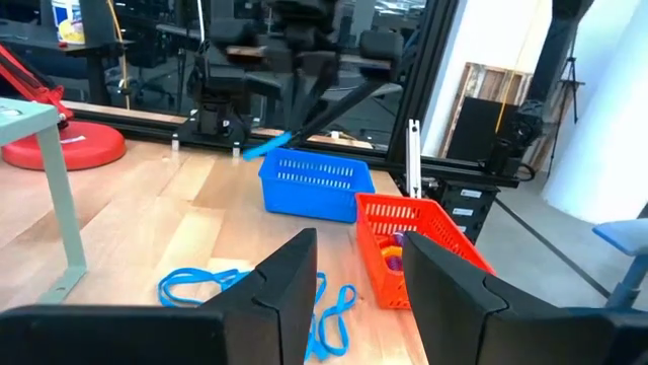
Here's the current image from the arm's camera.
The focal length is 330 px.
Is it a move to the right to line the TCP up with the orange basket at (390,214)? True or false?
true
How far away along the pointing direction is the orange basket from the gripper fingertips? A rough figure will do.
30 centimeters
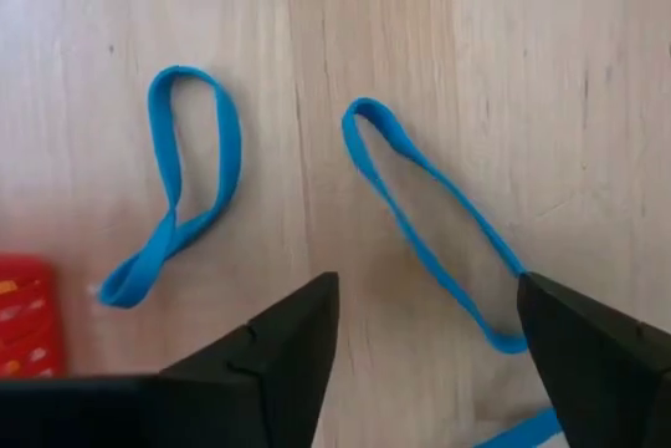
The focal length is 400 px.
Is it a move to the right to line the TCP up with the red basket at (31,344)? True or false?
false
